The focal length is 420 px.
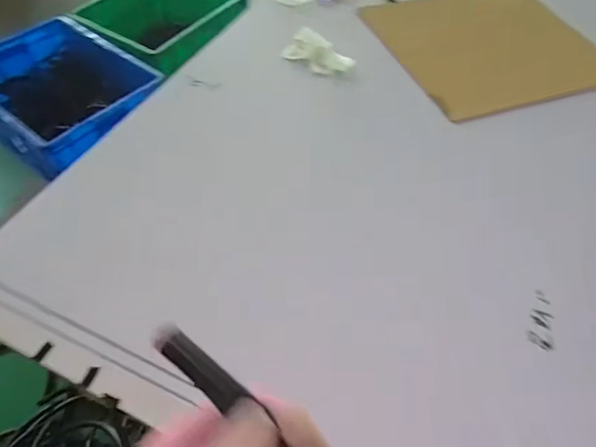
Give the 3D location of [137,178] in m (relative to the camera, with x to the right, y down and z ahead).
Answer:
(-0.198, -0.056, 0.523)

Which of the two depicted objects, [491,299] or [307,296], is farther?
[307,296]

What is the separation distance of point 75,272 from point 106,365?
0.133m

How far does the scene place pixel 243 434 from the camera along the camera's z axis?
20.0 cm

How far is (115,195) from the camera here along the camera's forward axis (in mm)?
506

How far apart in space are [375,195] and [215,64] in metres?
0.299

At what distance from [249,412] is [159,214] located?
37.9 cm

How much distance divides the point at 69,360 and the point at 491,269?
466 mm

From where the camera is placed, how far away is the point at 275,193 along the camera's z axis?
1.965 ft

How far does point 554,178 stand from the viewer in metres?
0.503

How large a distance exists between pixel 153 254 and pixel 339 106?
1.076 ft

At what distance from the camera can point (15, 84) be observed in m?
1.356

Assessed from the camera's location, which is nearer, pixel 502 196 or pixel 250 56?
pixel 502 196

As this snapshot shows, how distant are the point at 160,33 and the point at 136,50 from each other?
0.374 metres

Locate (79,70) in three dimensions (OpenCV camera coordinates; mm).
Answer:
(-747, -524, 1445)

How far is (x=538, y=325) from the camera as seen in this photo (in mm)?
421

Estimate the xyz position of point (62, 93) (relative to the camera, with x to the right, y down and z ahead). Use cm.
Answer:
(-79.5, -43.9, 142.8)

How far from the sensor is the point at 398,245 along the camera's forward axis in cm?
58.0

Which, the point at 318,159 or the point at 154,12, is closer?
the point at 318,159

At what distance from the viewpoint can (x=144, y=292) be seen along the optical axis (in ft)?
1.676

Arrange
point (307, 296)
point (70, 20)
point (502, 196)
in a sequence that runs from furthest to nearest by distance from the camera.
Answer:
point (70, 20)
point (307, 296)
point (502, 196)

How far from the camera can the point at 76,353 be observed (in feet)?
1.233

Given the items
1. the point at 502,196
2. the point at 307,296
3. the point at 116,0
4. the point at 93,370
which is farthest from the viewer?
the point at 116,0
